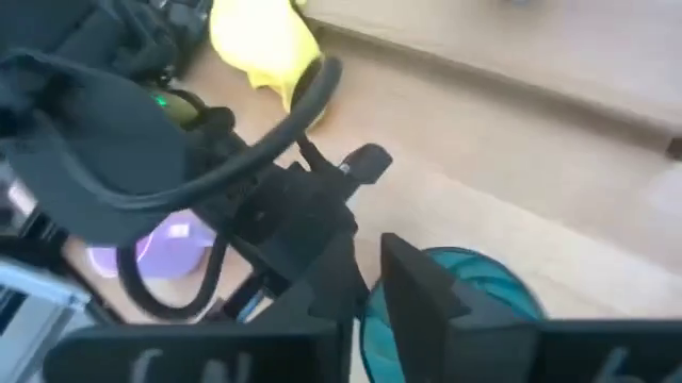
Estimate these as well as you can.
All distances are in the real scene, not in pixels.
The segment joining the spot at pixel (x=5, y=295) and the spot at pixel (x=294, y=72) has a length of 486 mm.
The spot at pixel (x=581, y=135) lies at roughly 323 mm from the camera.
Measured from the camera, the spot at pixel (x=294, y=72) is 375 mm away.
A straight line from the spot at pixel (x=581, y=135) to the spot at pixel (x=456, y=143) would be 113 mm long.
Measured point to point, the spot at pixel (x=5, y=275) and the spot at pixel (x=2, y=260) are 21 mm apart.
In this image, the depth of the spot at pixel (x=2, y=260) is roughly 415 mm.
